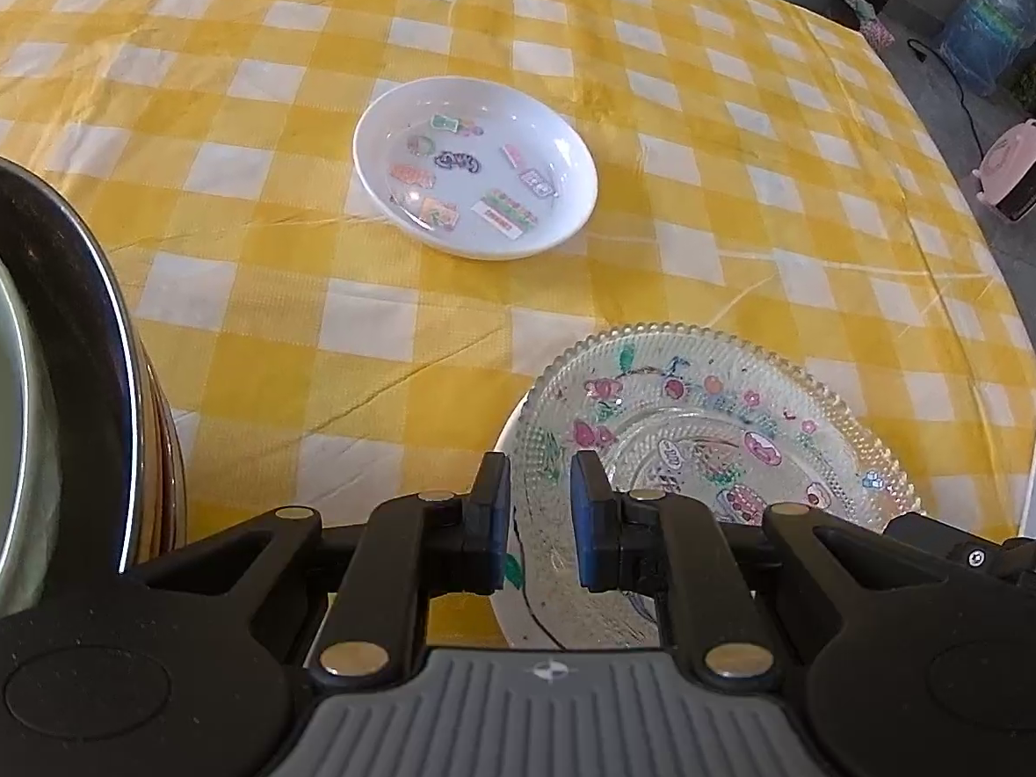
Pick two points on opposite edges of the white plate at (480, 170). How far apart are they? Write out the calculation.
Physical span ≈ 9.6 cm
Opposite edges: (364, 112), (584, 222)
Span in the image = √((584 − 364)² + (222 − 112)²) = 246 px
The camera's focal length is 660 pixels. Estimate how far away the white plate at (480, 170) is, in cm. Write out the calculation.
Depth = focal length × physical span / span in the image = 660 × 9.6 / 246 = 25.8 cm
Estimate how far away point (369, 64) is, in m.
0.28
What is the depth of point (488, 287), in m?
0.23
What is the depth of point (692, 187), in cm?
30.1
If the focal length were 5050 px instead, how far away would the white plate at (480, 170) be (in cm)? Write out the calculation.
Depth = focal length × physical span / span in the image = 5050 × 9.6 / 246 = 197.1 cm
